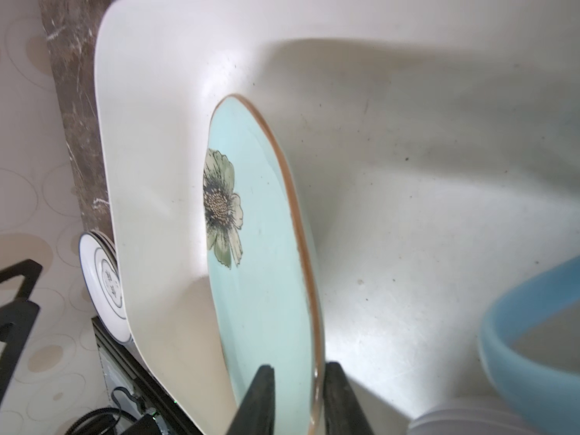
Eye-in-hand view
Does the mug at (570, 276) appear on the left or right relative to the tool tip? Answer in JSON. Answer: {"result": "right"}
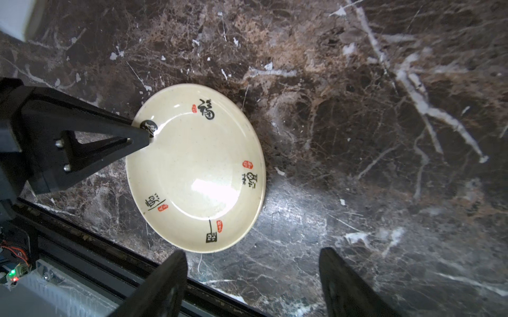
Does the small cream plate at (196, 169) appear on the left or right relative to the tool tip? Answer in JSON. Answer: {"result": "left"}
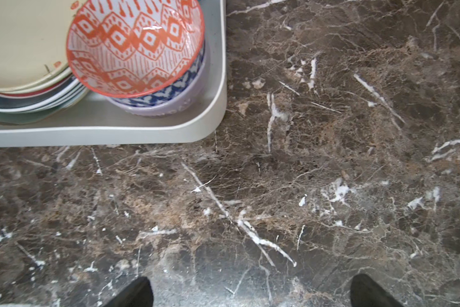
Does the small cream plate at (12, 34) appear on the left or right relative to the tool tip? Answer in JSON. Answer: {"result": "left"}
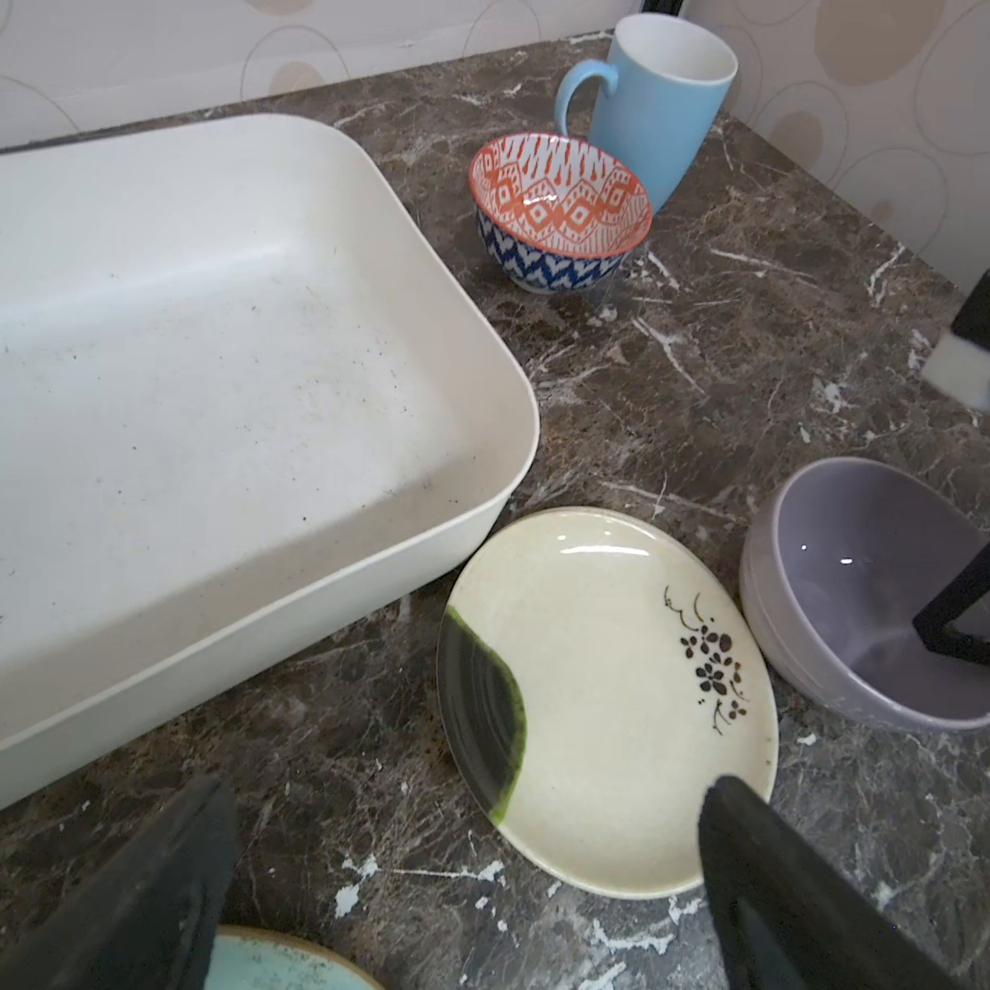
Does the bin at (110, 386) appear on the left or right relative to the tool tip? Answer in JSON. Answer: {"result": "left"}
